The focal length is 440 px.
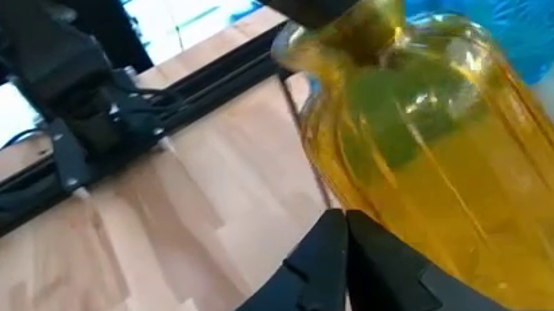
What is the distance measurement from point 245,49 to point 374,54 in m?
0.529

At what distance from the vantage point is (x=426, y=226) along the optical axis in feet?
0.350

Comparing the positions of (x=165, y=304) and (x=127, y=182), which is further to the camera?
(x=127, y=182)

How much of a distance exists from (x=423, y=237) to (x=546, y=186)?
0.033 metres

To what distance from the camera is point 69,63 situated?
440 mm

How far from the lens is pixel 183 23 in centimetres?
290.7

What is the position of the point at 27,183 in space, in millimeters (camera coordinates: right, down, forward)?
(-294, 33, 535)

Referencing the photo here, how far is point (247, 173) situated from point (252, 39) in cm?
24.2

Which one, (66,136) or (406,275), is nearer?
(406,275)

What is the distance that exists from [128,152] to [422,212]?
457 millimetres

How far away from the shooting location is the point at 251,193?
1.423 ft

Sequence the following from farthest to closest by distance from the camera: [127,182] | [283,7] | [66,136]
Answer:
[66,136] > [127,182] > [283,7]

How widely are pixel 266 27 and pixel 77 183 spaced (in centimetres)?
34.5

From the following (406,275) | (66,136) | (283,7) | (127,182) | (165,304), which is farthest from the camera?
(66,136)

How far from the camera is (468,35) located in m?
0.101

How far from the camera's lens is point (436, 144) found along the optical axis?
0.321ft

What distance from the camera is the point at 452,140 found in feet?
0.320

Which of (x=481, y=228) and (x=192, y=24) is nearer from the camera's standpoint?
(x=481, y=228)

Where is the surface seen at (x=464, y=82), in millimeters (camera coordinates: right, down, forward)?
(42, -16, 96)

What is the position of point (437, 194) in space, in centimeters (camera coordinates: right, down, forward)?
(3.9, 0.9, 10.3)

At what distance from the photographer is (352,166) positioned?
106 millimetres

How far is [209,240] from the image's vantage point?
40.8 centimetres

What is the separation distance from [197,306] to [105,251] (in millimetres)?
132
